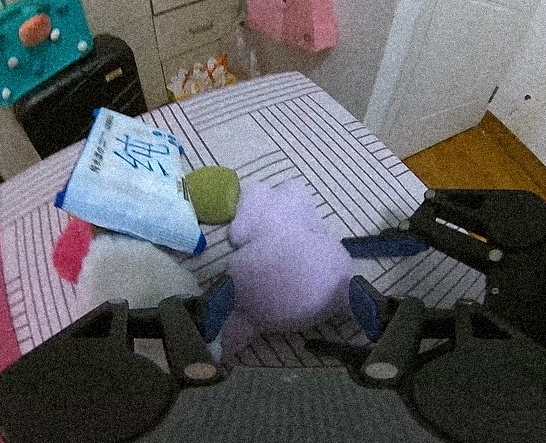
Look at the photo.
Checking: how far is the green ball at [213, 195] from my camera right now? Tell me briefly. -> Maybe 200 millimeters.
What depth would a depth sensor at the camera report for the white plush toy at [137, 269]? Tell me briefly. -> Approximately 131 millimeters.
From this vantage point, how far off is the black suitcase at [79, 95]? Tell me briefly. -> Maybe 608 millimeters.
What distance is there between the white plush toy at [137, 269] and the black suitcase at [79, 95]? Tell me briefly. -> Somewhere around 717 millimeters.
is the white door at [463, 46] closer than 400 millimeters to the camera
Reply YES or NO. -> NO
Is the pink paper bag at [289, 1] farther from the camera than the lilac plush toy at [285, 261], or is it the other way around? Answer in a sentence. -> The pink paper bag is further.
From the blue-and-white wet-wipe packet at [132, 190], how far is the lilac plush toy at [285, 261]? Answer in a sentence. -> They're about 90 millimeters apart.
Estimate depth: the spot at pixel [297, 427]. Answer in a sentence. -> That's 42 millimeters.
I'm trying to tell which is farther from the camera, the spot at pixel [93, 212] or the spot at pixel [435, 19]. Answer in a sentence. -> The more distant is the spot at pixel [435, 19].
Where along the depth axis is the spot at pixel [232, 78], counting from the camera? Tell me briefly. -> About 1046 millimeters from the camera.
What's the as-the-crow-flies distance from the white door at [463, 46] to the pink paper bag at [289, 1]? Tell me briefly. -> Around 567 millimeters.
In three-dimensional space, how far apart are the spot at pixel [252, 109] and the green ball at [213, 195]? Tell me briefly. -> Straight line: 136 millimeters.
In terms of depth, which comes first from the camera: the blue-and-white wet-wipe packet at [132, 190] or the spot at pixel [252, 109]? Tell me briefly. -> Looks like the blue-and-white wet-wipe packet at [132, 190].
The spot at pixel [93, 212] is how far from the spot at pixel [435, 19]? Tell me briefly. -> About 837 millimeters apart.
